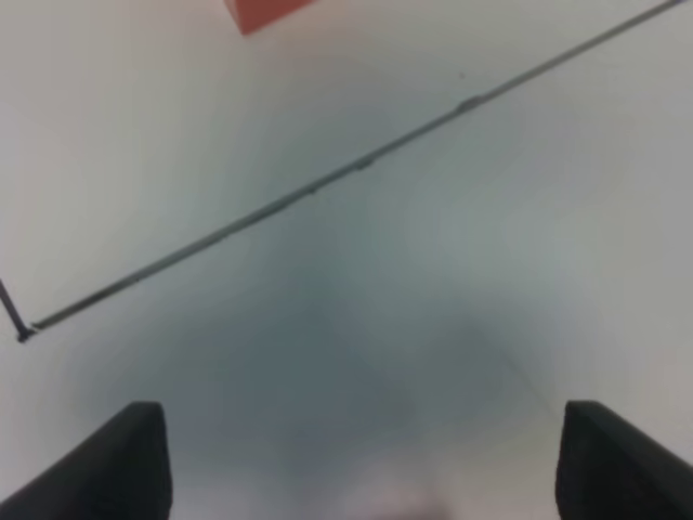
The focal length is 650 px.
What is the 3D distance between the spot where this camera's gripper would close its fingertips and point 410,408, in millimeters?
63

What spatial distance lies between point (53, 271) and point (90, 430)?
43 millimetres

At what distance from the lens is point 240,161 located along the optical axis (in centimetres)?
18.9

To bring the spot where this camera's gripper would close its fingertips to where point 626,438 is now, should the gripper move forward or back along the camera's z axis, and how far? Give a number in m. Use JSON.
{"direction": "back", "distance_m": 0.023}

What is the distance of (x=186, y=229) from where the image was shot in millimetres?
185

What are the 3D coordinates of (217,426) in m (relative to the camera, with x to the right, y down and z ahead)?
(-0.037, 0.044, 0.180)

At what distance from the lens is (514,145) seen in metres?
0.196

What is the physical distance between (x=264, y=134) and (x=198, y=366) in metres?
0.068

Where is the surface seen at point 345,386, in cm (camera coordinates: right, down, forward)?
(-0.2, 3.4, 18.5)

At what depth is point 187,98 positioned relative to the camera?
0.623 ft

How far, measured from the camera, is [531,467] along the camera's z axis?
0.605ft

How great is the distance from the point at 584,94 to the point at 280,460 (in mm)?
139

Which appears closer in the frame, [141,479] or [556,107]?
[141,479]

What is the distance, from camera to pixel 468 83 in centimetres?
19.8

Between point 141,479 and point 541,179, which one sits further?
point 541,179

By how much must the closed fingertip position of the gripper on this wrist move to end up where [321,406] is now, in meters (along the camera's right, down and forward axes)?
(-0.012, 0.010, 0.060)

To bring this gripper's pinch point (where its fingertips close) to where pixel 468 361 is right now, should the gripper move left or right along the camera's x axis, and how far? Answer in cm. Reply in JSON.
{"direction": "right", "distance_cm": 3.0}

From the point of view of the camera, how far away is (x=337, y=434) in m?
0.183

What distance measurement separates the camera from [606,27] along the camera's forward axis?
20.4cm

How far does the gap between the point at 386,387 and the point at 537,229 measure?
64 millimetres

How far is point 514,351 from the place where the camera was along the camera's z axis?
18.7 centimetres

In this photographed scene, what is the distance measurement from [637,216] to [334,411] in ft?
0.345

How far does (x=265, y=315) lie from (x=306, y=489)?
0.048 m

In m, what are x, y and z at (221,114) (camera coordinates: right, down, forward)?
(-0.038, -0.043, 0.190)
